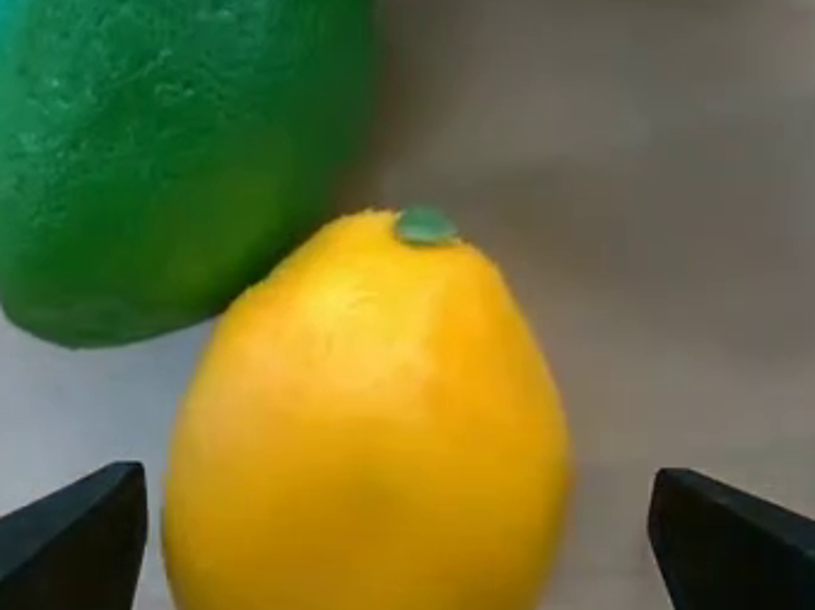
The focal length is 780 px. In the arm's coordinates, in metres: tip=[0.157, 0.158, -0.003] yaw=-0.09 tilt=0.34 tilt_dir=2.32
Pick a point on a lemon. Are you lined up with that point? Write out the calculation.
Lemon: pixel (365, 478)
Spot straight below the gripper: (417, 504)
Gap right in the image ≈ 0.001 m
Gap up in the image ≈ 0.012 m
Image right, in the arm's axes = (cos(yaw), sin(yaw)) = (cos(-0.09), sin(-0.09)) = (0.996, -0.090)
Image up, in the arm's axes = (-sin(yaw), cos(yaw)) = (0.090, 0.996)
Move = gap right × image right + gap up × image up = 0.001 × (0.996, -0.090) + 0.012 × (0.090, 0.996) = (0.002, 0.012) m
New position = tip + move = (0.157, 0.158) + (0.002, 0.012) = (0.159, 0.170) m
Distance to move = √(0.002² + 0.012²) = 0.012 m
Lined up (within 0.02 m)? 0.012 < 0.02, so yes
